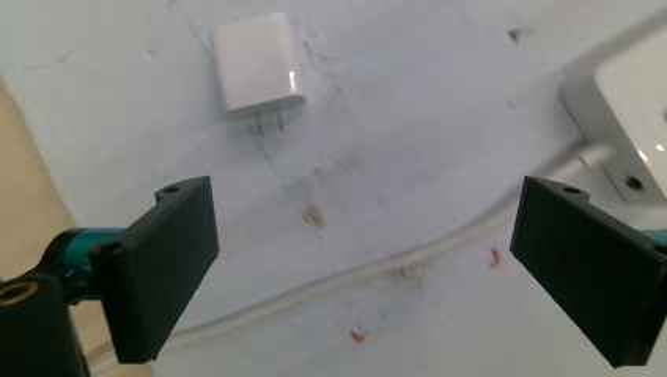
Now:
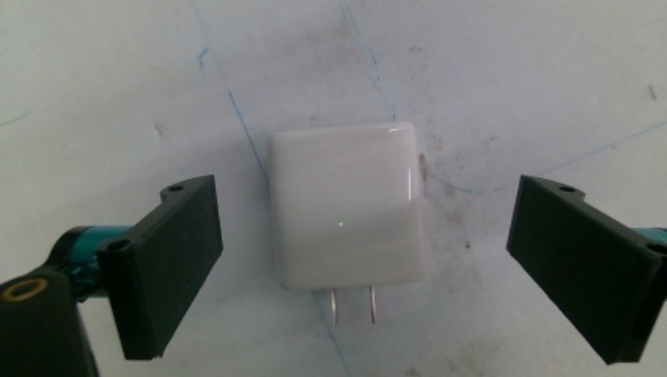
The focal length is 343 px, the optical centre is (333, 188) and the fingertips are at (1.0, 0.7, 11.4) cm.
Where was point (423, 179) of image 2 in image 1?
[308, 55]
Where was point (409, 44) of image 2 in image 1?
out of view
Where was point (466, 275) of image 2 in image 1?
[340, 108]
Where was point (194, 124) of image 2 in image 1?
[170, 45]
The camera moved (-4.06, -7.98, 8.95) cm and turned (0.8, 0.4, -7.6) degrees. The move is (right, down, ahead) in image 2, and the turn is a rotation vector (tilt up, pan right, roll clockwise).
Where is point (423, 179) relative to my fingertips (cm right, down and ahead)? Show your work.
In image 1: (308, 55)
Lens distortion: small
Corrected for the turn = (308, 55) rotated by (-0.8, -0.4, 7.6) degrees = (323, 58)
Shift in y = 58 − 179 = -121 px
Pixels from centre = 58 − 188 = -130 px
Depth = (focal length × move down − pixels from centre × move ahead) / shift = (343 × (-7.98) − (-130) × 8.95) / (-121) = (-2737.14 − (-1163.5)) / (-121) = -1573.64 / (-121) = 13.0 cm
Right of the camera = (x − centre x) × depth / focal length = (423 − 333) × 13.0 / 343 = 3.4 cm
Down from the camera = (y − centre y) × depth / focal length = (179 − 188) × 13.0 / 343 = -0.3 cm
From the fingertips = (right, down, depth) − fingertips = (3.4, -0.3, 13.0) − (1.0, 0.7, 11.4) = (2.4, -1.0, 1.6) cm
Would closing now pinch that exact spot? no
